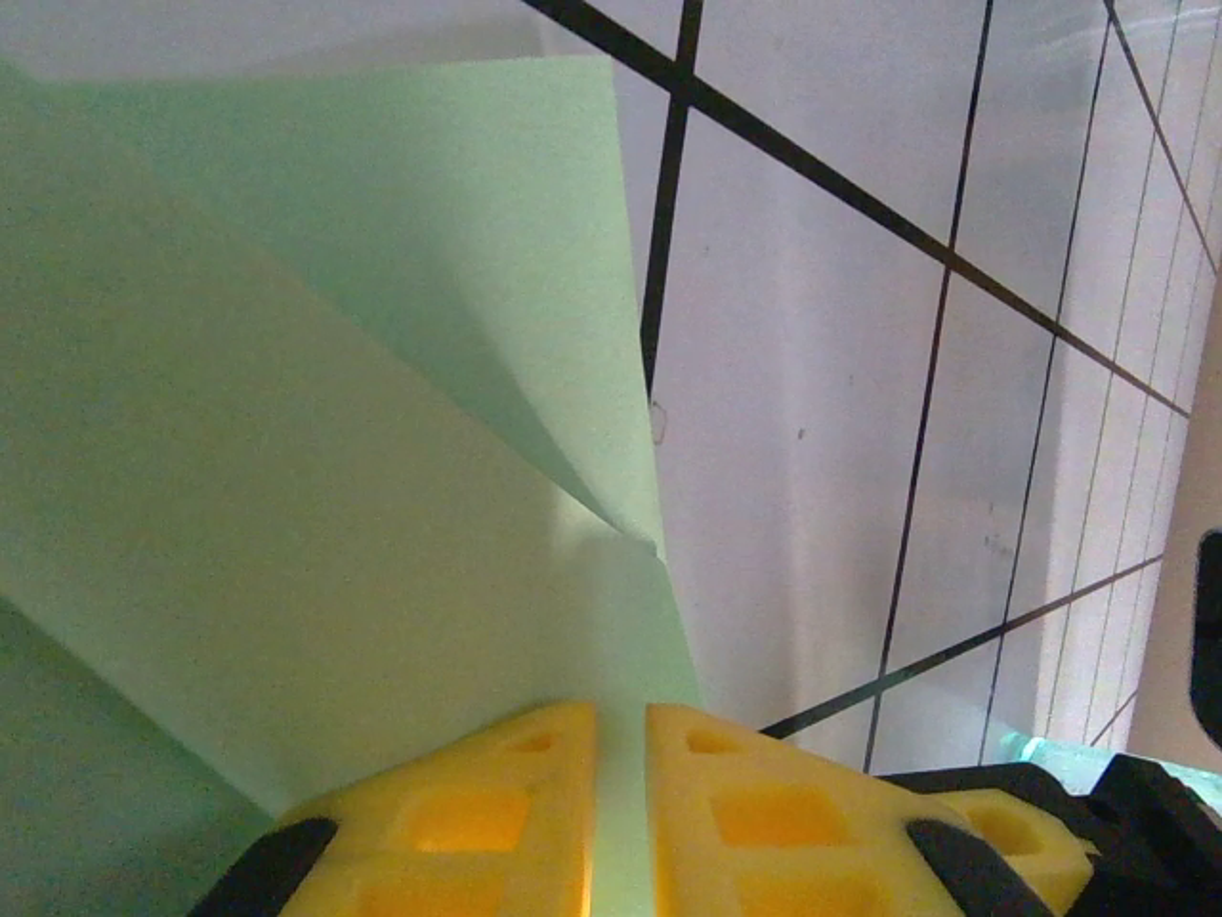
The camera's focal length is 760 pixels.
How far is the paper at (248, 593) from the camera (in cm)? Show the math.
Real size ≈ 3.8 cm
Opposite edges: (153, 718), (418, 372)
Size in the image = √((418 - 153)² + (718 - 372)²) = 436 px
Distance = focal length · real size / size in the image = 760 · 3.8 / 436 = 6.6 cm
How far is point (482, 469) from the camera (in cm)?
8.3
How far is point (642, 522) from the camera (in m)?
0.105
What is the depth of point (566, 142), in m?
0.085
